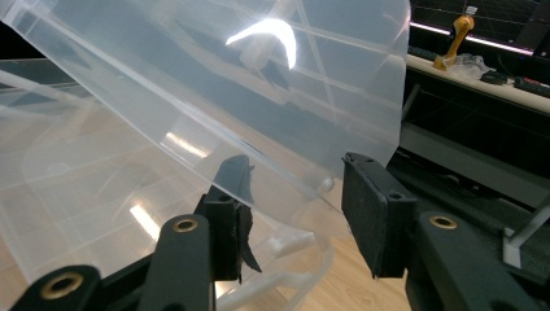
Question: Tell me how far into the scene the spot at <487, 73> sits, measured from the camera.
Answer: about 103.9 centimetres

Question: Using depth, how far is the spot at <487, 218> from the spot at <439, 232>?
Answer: about 192.5 centimetres

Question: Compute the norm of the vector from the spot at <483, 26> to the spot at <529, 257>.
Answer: about 113.9 centimetres

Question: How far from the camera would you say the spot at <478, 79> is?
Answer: about 103.4 centimetres

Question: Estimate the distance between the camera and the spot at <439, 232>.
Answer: about 6.7 centimetres

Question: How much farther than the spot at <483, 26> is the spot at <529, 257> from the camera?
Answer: about 22.4 centimetres

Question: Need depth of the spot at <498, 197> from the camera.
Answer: about 175.1 centimetres

